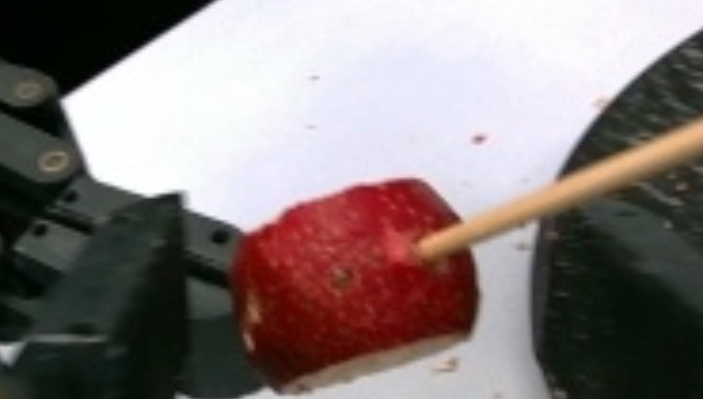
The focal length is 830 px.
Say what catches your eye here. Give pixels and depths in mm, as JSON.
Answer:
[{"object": "fruit", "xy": [355, 283], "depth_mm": 111}]

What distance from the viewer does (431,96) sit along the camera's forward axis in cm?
33.4

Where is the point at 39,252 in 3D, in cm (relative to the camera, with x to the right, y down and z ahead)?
(-5.5, 0.9, 14.3)

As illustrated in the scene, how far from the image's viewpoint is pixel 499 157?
0.288m

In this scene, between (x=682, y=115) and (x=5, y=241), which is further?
(x=682, y=115)

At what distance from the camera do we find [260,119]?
1.269 ft

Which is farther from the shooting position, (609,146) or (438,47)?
(438,47)

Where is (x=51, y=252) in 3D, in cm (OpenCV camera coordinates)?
(-5.3, 0.9, 14.4)

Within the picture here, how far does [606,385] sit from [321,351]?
39 mm

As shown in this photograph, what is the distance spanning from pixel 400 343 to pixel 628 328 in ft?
0.119

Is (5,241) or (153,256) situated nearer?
(153,256)

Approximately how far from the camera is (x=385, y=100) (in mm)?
349

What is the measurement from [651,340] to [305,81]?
32.4 cm

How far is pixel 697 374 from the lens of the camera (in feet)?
0.238

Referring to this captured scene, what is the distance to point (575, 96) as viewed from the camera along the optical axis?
29.5 cm

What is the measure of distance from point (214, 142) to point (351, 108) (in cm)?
7.4

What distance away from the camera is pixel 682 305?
7.6 cm

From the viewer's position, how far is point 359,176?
31.9 cm
